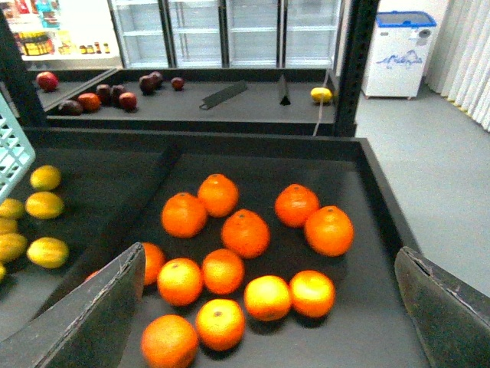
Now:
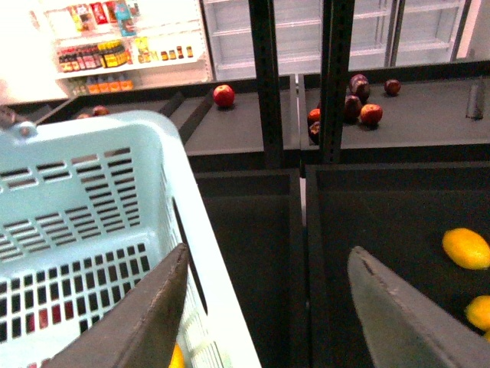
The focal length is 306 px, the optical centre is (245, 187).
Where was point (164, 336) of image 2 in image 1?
on the gripper
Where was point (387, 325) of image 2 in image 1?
on the gripper
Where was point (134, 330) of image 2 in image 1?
on the gripper
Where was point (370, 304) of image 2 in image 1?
on the gripper
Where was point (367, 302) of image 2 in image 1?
on the gripper
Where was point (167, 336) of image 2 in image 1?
on the gripper
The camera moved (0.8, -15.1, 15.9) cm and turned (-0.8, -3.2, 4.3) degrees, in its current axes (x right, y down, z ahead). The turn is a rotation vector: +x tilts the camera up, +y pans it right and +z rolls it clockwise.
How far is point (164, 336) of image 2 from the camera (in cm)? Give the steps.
Match in image 1: it moves with the camera, so can't triangulate
Depth by eye ≈ 7.8 cm
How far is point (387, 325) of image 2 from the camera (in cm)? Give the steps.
Match in image 1: it moves with the camera, so can't triangulate
Depth by eye ≈ 7.8 cm
